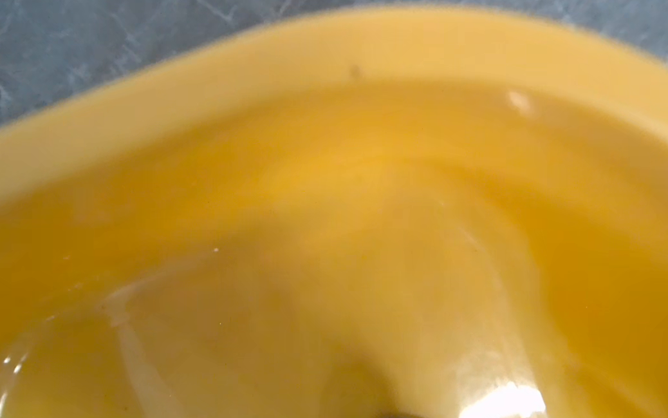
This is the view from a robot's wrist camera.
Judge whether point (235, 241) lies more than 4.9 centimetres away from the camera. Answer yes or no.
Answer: yes
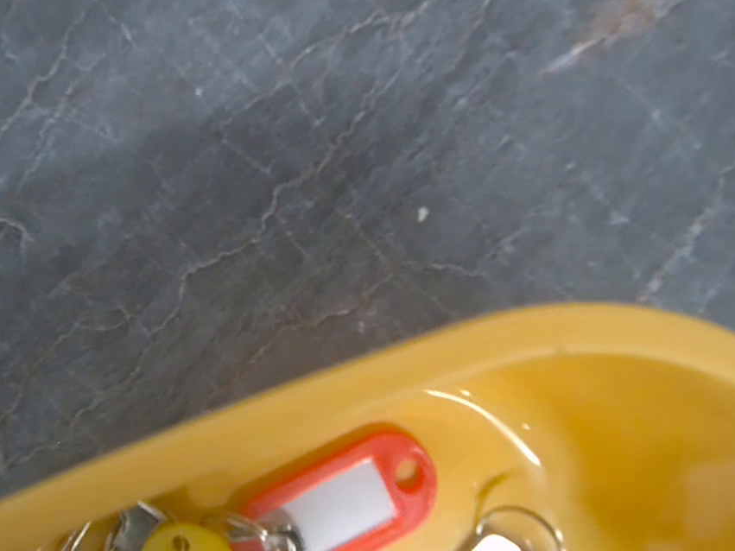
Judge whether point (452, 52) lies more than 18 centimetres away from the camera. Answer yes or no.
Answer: no
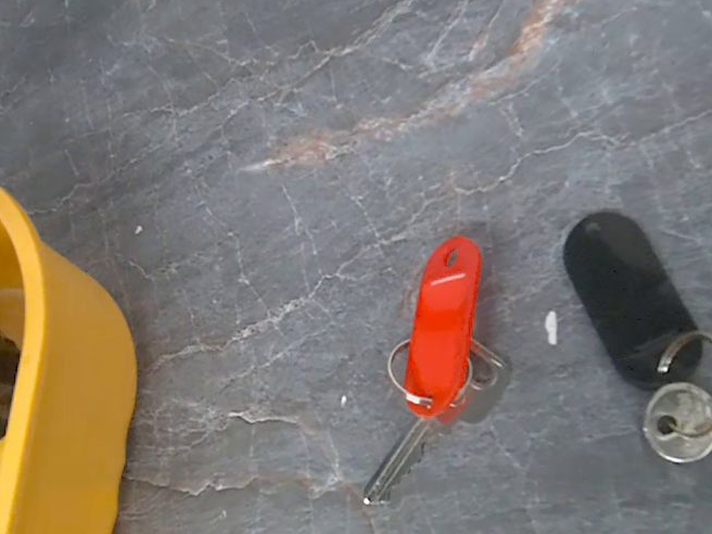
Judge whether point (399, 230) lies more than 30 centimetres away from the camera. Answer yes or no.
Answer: no
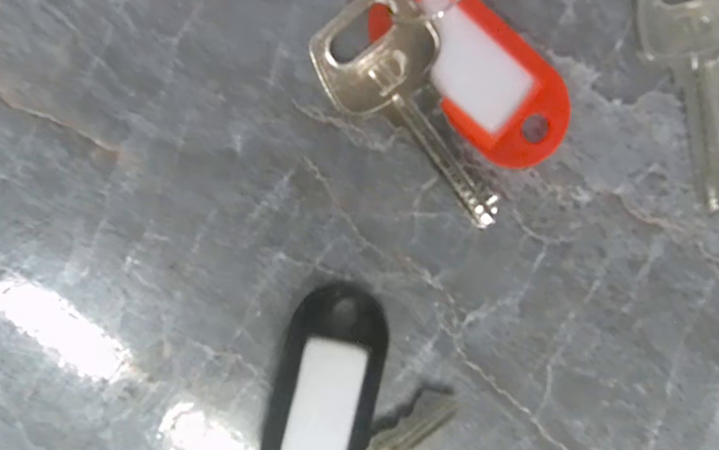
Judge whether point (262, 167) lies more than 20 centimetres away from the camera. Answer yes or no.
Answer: no
